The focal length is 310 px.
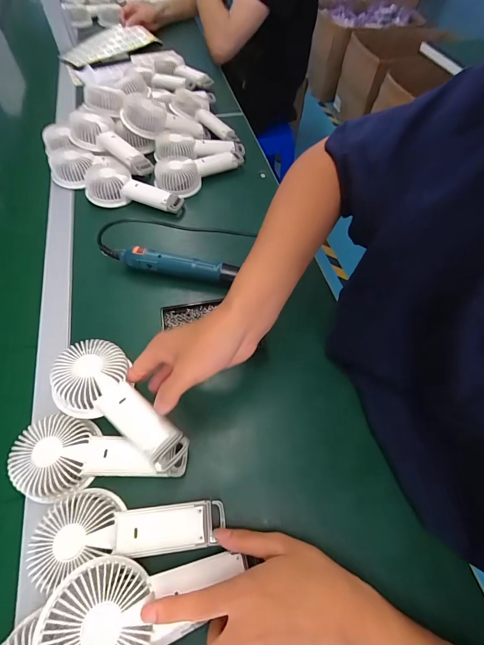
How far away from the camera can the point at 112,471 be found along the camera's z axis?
0.333 m

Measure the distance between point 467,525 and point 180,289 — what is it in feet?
1.499

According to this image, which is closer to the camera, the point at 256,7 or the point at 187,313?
the point at 187,313

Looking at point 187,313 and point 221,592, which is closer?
point 221,592

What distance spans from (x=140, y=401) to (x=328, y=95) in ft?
8.308

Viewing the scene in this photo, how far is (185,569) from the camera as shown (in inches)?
11.09

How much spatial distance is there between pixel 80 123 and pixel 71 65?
1.394ft

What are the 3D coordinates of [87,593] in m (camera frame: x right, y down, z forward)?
(-0.122, 0.214, 0.245)

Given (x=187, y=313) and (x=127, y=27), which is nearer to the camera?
(x=187, y=313)

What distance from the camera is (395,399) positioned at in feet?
1.235

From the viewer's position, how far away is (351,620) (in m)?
0.249

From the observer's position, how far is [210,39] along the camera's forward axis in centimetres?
82.9

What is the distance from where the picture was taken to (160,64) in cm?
80.5

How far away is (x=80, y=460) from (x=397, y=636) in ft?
1.049

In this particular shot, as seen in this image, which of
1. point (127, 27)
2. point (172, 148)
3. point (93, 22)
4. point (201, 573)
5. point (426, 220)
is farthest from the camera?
point (93, 22)

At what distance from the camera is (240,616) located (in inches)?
9.56

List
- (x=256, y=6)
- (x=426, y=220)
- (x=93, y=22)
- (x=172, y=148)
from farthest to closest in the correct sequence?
(x=93, y=22) > (x=256, y=6) > (x=172, y=148) > (x=426, y=220)

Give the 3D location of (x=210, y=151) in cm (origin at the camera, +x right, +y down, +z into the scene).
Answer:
(-6.4, -34.8, 63.3)

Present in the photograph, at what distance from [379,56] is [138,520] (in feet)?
7.364

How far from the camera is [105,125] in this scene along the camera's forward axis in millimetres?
584

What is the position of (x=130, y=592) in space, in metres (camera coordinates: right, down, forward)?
(-0.089, 0.216, 0.249)

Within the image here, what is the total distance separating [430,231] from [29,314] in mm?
953

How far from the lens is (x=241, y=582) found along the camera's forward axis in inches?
10.11
